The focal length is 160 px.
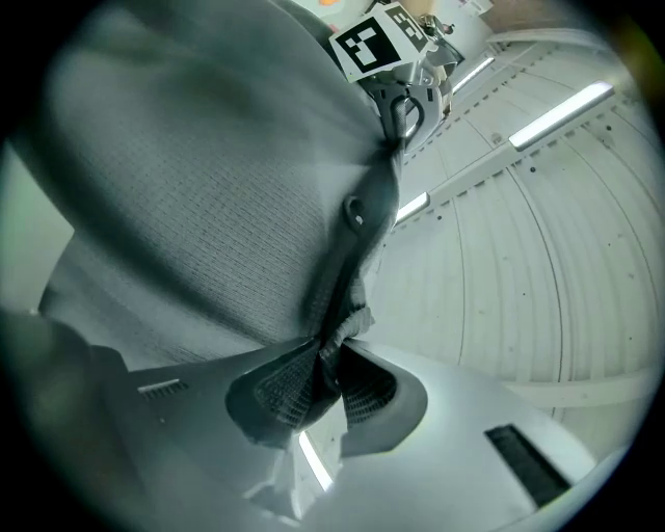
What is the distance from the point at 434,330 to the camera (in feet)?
3.874

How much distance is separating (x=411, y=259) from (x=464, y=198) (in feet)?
3.147

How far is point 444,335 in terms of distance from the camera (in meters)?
1.085

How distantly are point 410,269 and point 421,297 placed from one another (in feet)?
1.354

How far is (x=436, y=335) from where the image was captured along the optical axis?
1.144 metres

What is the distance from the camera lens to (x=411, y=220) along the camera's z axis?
7.049 feet

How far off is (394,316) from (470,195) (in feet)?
5.356

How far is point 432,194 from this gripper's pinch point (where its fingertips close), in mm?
2155

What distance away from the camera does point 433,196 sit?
166.1cm

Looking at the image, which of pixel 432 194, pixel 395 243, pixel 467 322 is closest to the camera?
pixel 467 322

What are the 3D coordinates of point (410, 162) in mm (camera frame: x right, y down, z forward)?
(1740, -2191, 2908)

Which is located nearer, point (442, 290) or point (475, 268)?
point (475, 268)

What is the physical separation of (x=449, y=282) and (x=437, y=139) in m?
2.929

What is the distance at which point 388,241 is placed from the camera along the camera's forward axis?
2.496m

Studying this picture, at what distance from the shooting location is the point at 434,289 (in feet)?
4.518

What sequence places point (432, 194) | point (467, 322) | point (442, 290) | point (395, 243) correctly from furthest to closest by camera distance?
point (395, 243) → point (432, 194) → point (442, 290) → point (467, 322)

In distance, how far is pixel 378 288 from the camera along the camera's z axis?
2186mm

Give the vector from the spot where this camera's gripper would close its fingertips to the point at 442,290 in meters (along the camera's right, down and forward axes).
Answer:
(1.053, 0.217, 1.196)

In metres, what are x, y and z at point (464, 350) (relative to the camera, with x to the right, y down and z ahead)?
(0.995, 0.663, 0.871)

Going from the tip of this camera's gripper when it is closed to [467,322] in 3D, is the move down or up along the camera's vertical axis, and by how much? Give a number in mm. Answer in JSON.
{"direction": "down", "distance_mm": 423}

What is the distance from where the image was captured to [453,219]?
146.9 cm

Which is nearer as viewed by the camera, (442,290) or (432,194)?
(442,290)

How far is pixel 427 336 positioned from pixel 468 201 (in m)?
1.494

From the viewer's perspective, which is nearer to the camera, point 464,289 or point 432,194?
point 464,289

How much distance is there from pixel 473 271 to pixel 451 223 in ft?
2.156

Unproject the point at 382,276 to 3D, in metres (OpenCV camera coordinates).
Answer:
(0.745, 0.217, 2.226)
